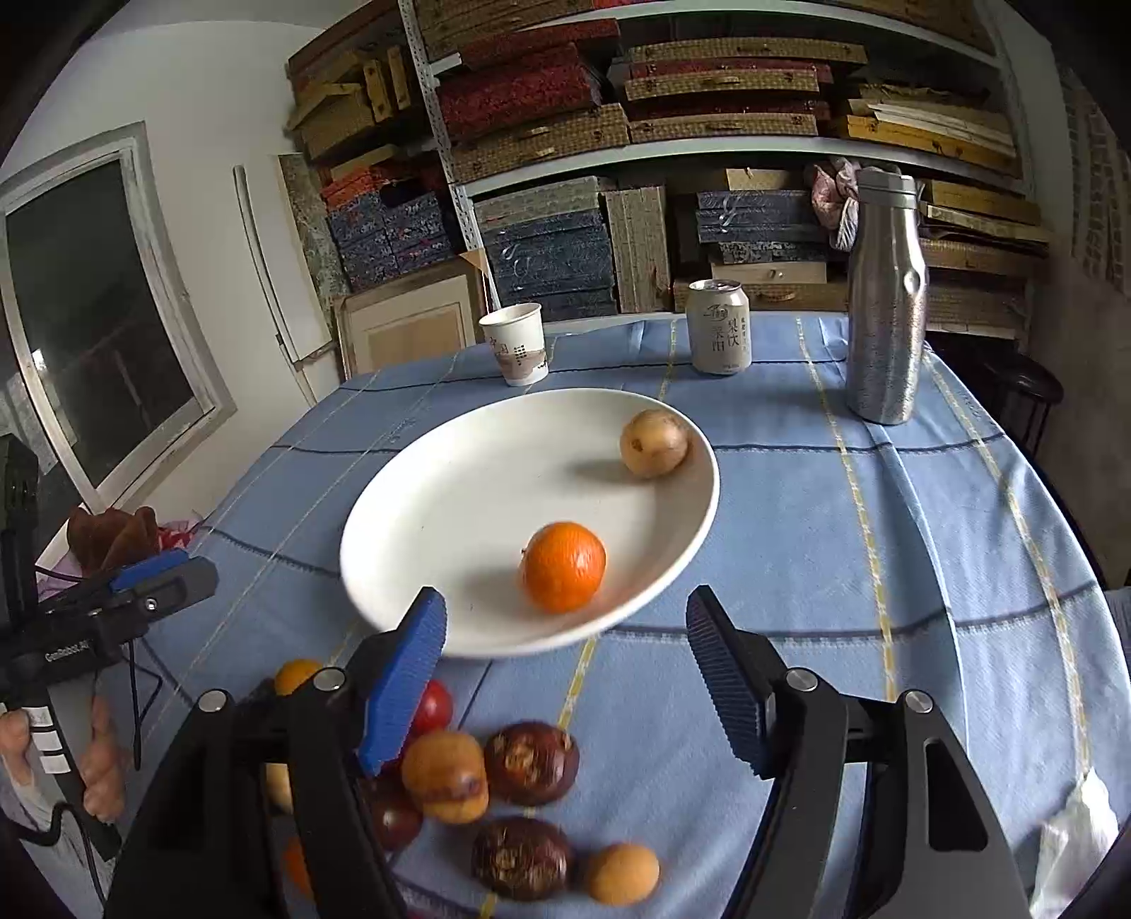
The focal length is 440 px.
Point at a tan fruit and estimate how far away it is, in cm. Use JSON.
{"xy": [654, 444], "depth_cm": 27.6}
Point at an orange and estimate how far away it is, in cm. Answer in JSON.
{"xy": [564, 577], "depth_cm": 20.1}
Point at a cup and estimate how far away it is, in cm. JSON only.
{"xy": [517, 343], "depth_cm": 46.4}
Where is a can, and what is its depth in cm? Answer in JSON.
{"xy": [719, 326], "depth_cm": 38.1}
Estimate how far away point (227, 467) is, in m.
1.085
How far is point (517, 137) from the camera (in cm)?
94.9
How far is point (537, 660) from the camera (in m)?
0.214
